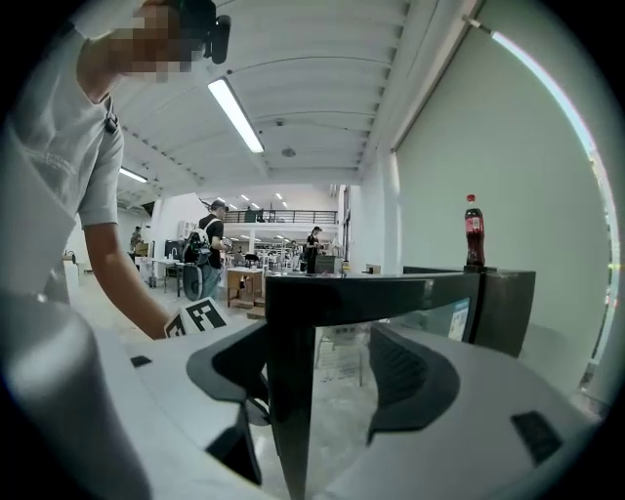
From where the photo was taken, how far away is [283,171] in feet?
9.336

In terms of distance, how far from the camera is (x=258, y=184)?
117.52 inches

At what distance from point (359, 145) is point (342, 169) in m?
0.780

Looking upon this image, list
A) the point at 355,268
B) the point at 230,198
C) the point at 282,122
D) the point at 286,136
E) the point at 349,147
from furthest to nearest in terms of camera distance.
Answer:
1. the point at 230,198
2. the point at 355,268
3. the point at 349,147
4. the point at 286,136
5. the point at 282,122

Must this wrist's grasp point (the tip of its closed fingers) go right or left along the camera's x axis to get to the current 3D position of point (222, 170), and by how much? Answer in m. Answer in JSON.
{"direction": "left", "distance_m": 2.057}

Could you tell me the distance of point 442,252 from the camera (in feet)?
3.154

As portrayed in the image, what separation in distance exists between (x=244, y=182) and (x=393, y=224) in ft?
10.290

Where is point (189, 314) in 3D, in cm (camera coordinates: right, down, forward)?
(-16.6, 8.3, 14.9)

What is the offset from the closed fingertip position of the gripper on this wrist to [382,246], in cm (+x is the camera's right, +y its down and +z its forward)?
(82.0, -11.8, 164.0)

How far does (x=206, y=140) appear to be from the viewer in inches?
67.55

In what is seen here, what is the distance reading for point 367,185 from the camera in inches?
94.09

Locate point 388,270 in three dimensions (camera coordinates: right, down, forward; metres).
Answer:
(0.853, 0.230, 1.662)

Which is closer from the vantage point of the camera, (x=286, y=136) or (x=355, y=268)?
(x=286, y=136)

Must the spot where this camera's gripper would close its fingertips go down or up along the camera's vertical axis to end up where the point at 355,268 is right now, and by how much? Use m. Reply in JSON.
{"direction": "down", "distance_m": 0.314}

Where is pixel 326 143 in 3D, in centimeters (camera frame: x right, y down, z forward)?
(15.5, -173.1, 203.6)

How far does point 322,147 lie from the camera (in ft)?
7.056

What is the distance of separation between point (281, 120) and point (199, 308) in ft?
7.603

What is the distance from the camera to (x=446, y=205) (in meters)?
0.895

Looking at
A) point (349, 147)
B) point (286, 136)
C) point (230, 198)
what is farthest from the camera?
point (230, 198)

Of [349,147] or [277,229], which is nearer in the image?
[349,147]

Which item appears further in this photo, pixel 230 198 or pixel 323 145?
pixel 230 198

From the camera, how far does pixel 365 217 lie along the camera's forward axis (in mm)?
2560

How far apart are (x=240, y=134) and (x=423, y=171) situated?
2.160 metres

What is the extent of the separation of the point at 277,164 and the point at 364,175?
1715 mm

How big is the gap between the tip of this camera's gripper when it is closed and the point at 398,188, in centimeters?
208.7

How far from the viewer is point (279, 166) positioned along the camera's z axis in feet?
8.883

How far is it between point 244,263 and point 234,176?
2.430 meters
